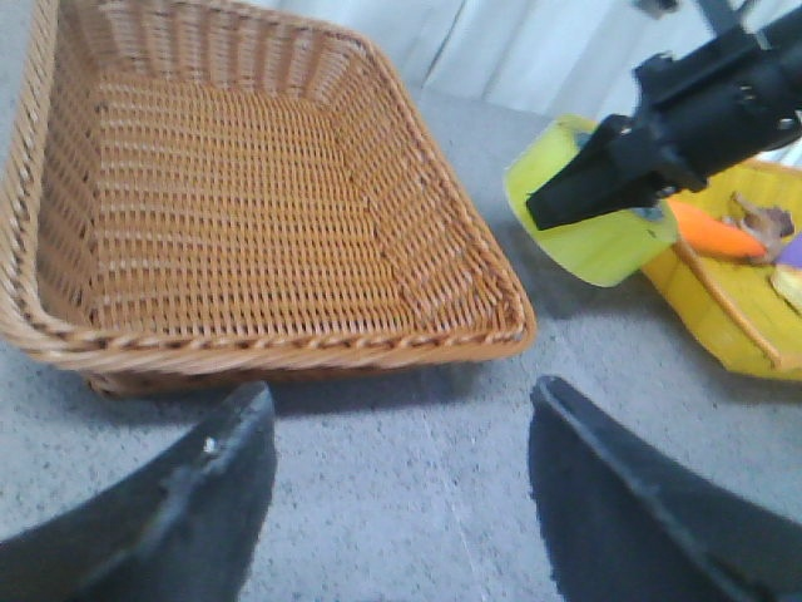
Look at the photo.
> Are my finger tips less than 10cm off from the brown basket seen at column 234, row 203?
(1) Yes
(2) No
2
